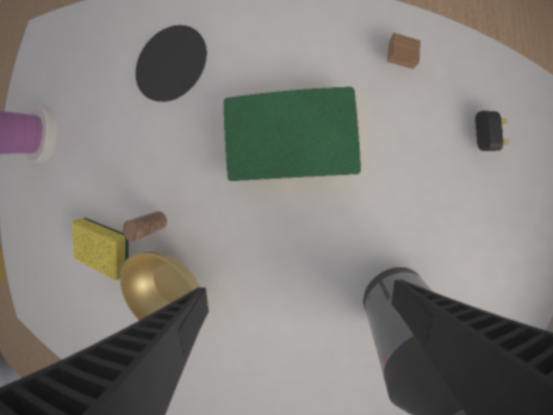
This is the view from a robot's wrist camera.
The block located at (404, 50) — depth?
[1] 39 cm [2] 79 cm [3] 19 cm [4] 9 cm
[3] 19 cm
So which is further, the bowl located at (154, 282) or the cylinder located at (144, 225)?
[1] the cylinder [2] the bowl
[2] the bowl
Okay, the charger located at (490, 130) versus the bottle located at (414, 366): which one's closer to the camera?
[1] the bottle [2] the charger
[1] the bottle
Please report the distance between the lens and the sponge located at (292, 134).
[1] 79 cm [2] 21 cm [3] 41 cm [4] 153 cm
[2] 21 cm
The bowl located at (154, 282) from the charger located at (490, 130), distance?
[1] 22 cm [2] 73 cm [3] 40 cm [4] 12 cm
[3] 40 cm
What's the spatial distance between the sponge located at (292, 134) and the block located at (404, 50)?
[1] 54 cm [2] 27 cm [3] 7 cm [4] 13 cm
[4] 13 cm
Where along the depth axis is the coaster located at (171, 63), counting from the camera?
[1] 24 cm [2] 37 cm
[1] 24 cm
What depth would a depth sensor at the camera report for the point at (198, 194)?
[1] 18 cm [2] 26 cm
[2] 26 cm
